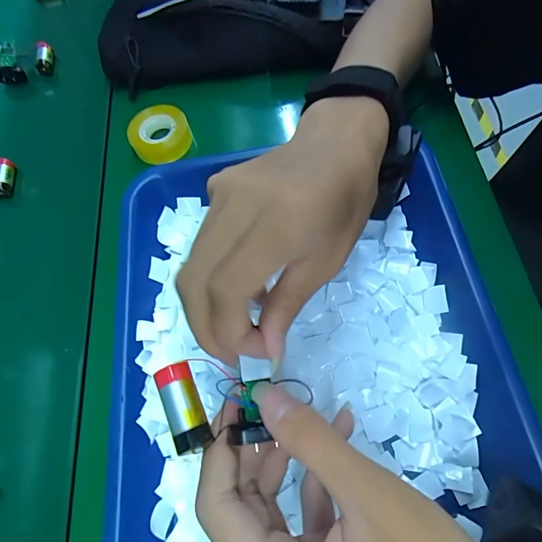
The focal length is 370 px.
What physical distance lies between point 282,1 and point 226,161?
17.0 centimetres

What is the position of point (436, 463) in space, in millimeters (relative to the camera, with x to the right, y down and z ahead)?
(103, 120, 230)

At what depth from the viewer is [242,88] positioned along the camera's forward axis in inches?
15.92

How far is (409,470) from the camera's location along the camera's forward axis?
23.1cm

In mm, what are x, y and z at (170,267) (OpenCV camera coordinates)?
(-81, -3, 299)

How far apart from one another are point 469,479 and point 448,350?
77 mm

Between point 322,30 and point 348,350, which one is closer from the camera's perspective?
point 348,350

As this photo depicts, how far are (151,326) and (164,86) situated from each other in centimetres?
27.3

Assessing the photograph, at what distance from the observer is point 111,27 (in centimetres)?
37.3

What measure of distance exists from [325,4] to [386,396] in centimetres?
35.5

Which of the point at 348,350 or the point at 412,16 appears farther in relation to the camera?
the point at 412,16

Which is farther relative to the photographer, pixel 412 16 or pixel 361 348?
pixel 412 16

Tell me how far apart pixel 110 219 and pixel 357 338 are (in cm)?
32.4

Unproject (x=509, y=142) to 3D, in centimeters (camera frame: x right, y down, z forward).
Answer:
(33.9, -18.3, 52.5)

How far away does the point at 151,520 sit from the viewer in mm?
222

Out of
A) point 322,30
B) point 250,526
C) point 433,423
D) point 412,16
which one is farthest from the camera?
point 322,30

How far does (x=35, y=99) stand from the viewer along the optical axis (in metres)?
0.421

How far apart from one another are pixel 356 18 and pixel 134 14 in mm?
228

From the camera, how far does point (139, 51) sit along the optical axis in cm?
37.5

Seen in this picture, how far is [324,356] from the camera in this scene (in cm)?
25.4

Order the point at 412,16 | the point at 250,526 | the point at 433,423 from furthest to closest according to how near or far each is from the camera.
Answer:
the point at 412,16, the point at 433,423, the point at 250,526

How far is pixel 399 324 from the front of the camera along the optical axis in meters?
0.260

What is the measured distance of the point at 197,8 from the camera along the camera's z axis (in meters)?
0.365
